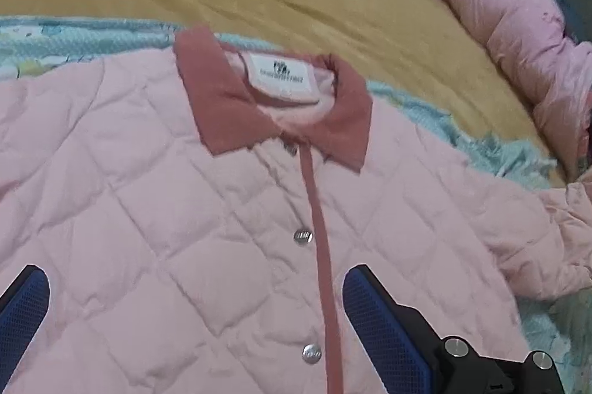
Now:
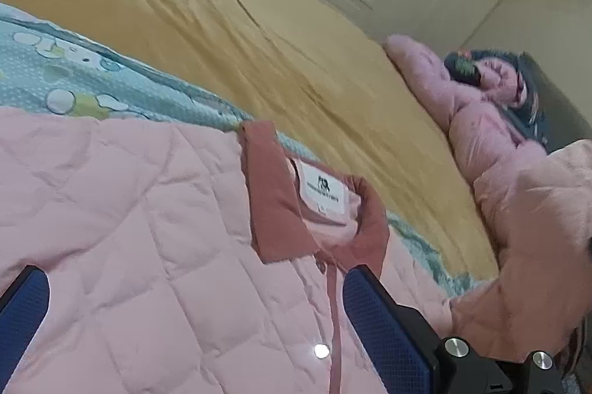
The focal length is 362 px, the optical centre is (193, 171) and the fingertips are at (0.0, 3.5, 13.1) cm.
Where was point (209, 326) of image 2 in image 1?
[158, 226]
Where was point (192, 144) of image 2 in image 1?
[125, 68]
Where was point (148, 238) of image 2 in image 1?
[85, 158]
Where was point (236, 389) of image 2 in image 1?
[197, 288]
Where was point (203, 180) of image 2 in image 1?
[137, 94]
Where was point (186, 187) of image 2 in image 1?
[119, 105]
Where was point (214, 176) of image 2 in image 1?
[147, 88]
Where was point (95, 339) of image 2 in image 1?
[39, 256]
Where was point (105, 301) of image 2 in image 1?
[46, 220]
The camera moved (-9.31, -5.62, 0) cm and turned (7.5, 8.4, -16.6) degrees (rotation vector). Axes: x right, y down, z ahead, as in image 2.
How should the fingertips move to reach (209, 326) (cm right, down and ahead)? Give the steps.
Match in image 1: (158, 226)
Lens distortion: small
Without the rotation = (158, 226) rotated by (-7.5, -8.4, 16.6) degrees = (80, 256)
Parallax in x = 80 - 209 = -129 px
Pixels from centre = 80 - 193 = -113 px
Depth = (focal length * move right - pixels from centre * move ahead) / parallax = (362 * (-9.31) - (-113) * 0) / (-129) = (-3370.22 - 0) / (-129) = -3370.22 / (-129) = 26.1 cm
Right of the camera ≈ 1.2 cm
Down from the camera ≈ 11.9 cm
From the fingertips = (right, down, depth) - fingertips = (1.2, 11.9, 26.1) - (0.0, 3.5, 13.1) = (1.2, 8.4, 13.0) cm
Would closing now pinch that exact spot? no
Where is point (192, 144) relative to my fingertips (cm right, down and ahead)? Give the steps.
Match in image 1: (125, 68)
Lens distortion: small
Without the rotation = (125, 68) rotated by (-7.5, -8.4, 16.6) degrees = (98, 92)
Parallax in x = 98 - 192 = -94 px
Pixels from centre = 98 - 193 = -95 px
Depth = (focal length * move right - pixels from centre * move ahead) / parallax = (362 * (-9.31) - (-95) * 0) / (-94) = (-3370.22 - 0) / (-94) = -3370.22 / (-94) = 35.9 cm
Right of the camera = (x - centre x) * depth / focal length = (192 - 193) * 35.9 / 362 = -0.1 cm
Down from the camera = (y - centre y) * depth / focal length = (144 - 171) * 35.9 / 362 = -2.7 cm
From the fingertips = (right, down, depth) - fingertips = (-0.1, -2.7, 35.9) - (0.0, 3.5, 13.1) = (-0.1, -6.2, 22.8) cm
Would closing now pinch that exact spot? no
